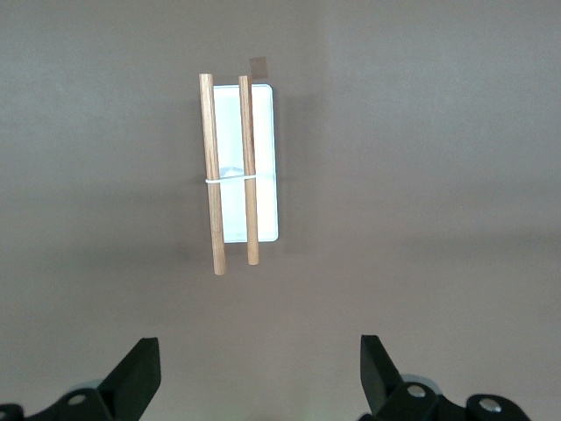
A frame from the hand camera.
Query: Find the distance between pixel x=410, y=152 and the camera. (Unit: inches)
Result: 20.7
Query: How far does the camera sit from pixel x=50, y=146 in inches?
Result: 20.4
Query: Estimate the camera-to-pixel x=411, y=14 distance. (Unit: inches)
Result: 18.9
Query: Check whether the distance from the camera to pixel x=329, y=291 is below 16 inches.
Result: no
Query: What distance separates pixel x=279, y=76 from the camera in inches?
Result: 19.6
